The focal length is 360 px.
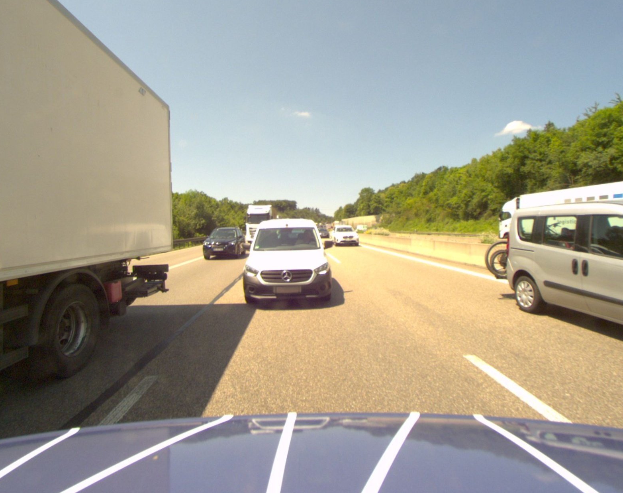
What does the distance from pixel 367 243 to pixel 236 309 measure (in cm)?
2567

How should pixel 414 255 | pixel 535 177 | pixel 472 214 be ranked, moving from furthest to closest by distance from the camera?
pixel 472 214 → pixel 535 177 → pixel 414 255

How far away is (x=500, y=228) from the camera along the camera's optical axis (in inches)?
279

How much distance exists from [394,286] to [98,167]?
7.88m

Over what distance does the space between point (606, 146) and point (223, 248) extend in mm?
49023

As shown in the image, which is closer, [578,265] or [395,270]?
[578,265]

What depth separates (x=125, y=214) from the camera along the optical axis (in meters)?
4.97

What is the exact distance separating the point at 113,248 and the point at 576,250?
6.85 m

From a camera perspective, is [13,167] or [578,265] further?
[578,265]

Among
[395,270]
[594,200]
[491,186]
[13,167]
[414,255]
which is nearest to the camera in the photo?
[13,167]

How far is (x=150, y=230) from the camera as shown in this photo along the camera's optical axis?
5825mm

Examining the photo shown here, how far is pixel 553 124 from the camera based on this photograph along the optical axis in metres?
66.9

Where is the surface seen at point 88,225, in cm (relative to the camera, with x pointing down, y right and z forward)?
(-24, -260, 407)

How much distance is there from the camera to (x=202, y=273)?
13.7 m

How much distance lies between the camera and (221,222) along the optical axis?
7644 cm

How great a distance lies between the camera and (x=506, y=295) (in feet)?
22.6

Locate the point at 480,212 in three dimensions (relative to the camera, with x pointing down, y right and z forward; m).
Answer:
(-6.50, 32.02, 70.93)

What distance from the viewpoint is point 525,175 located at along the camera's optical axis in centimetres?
6043

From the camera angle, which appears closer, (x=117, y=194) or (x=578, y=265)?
(x=117, y=194)

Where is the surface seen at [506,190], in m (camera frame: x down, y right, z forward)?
(-9.62, 32.69, 62.75)

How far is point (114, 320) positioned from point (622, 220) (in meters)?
7.05

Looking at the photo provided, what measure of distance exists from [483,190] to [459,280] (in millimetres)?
62153

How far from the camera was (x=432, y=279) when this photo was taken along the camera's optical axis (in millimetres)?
11358
